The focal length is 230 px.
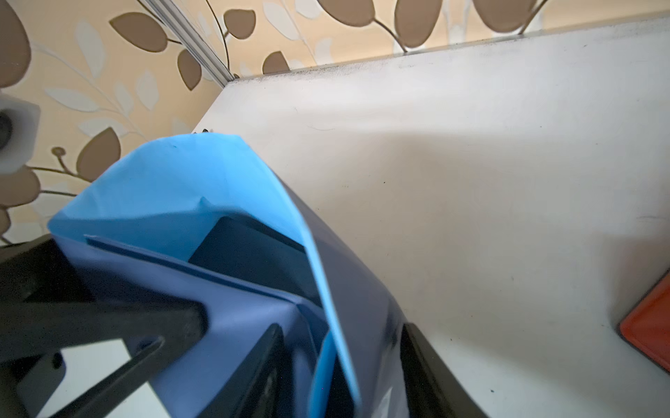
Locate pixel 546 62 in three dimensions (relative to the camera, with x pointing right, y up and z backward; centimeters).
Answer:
(23.1, 15.1, -26.5)

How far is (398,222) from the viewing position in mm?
246

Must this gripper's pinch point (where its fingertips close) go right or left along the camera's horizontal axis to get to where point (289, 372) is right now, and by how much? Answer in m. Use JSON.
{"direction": "left", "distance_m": 0.018}

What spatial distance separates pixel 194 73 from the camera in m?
0.622

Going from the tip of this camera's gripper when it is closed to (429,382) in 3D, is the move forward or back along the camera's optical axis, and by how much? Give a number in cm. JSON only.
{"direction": "back", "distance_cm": 2.4}

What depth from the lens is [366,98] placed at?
1.193 feet

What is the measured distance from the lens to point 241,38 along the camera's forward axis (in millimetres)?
534

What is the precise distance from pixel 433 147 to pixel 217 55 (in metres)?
0.635

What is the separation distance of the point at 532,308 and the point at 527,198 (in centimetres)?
8.7

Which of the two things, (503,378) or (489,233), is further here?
(489,233)

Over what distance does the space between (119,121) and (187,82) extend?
181mm

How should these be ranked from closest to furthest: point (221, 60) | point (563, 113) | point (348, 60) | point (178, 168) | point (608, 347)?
point (178, 168)
point (608, 347)
point (563, 113)
point (348, 60)
point (221, 60)

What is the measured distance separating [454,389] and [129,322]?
123 millimetres

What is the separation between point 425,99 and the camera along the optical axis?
12.32 inches

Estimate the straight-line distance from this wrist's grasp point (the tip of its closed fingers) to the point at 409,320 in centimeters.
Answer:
12.8

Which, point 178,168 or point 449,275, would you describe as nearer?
point 178,168

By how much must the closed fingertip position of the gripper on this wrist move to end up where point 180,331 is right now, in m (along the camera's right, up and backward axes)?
(-0.073, -0.004, -0.012)

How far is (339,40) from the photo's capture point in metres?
0.441

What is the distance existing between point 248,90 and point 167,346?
569 millimetres

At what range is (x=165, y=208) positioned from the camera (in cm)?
13.4

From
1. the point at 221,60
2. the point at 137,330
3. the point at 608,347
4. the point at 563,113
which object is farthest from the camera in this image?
the point at 221,60

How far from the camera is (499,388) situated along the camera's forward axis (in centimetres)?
16.0

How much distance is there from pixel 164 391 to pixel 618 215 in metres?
0.306

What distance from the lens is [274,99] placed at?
18.99 inches

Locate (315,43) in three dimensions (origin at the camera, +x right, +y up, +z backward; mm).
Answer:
(-56, 300, -466)

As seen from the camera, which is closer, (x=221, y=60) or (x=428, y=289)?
(x=428, y=289)

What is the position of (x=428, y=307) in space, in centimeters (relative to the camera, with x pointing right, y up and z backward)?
(7.3, -8.3, -19.9)
